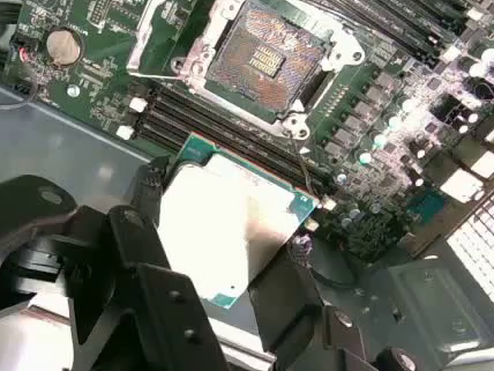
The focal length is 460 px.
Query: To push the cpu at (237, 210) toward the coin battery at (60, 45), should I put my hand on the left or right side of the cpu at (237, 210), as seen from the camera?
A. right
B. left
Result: A. right
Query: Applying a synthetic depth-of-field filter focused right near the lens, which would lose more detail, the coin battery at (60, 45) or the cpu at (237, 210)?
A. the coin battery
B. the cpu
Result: A. the coin battery
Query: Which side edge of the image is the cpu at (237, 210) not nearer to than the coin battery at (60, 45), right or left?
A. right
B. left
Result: B. left
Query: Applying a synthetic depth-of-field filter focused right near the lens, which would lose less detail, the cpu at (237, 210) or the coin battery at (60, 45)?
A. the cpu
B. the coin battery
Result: A. the cpu
